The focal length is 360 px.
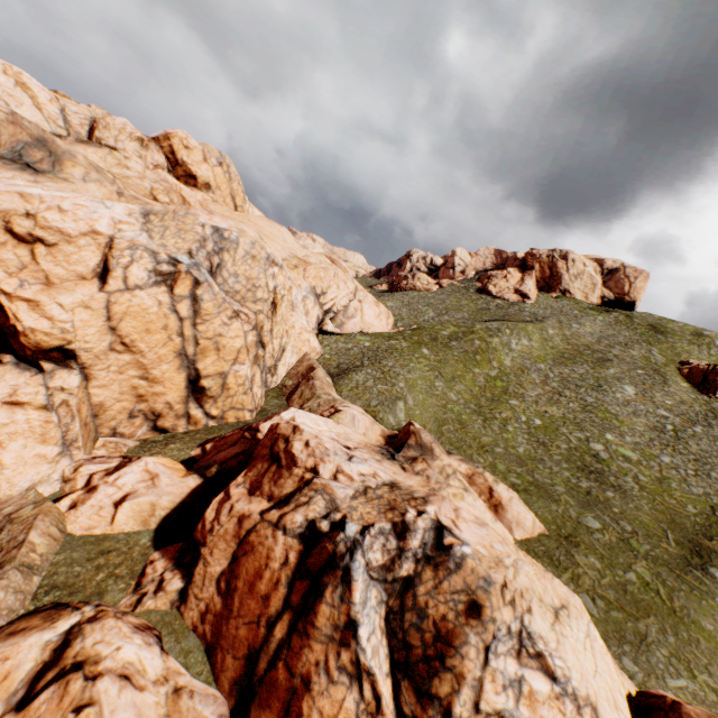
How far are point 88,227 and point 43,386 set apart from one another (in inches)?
363

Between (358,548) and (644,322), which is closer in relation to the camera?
(358,548)

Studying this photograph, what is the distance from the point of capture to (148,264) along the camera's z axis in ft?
71.6

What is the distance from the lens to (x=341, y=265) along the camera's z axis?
49031 millimetres

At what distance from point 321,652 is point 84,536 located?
12.7m

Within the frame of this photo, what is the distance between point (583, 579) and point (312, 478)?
16.7 metres

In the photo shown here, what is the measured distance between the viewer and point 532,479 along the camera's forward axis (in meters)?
29.4

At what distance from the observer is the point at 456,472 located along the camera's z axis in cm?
2478

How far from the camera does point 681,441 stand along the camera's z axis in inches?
1510

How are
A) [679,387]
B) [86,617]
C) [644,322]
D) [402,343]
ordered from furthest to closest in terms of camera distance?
[644,322], [679,387], [402,343], [86,617]

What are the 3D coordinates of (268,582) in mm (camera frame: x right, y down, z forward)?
(-3264, 8090, 12977)

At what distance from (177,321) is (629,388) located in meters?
54.4

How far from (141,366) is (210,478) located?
28.7 feet

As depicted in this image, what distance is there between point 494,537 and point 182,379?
69.3 feet

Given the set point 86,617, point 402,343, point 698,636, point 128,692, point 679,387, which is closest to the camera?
point 128,692

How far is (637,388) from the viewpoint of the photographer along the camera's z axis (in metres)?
48.5

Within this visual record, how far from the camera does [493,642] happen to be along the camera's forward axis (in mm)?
10727

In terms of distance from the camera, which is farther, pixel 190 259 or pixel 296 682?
pixel 190 259

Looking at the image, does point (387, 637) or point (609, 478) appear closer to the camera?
point (387, 637)

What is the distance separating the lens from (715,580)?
21.2 m

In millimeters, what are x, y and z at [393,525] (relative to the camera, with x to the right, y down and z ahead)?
(1276, 6210, 13383)

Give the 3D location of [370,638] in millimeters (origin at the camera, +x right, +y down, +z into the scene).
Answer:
(372, 8832, 11328)

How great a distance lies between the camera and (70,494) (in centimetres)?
1828
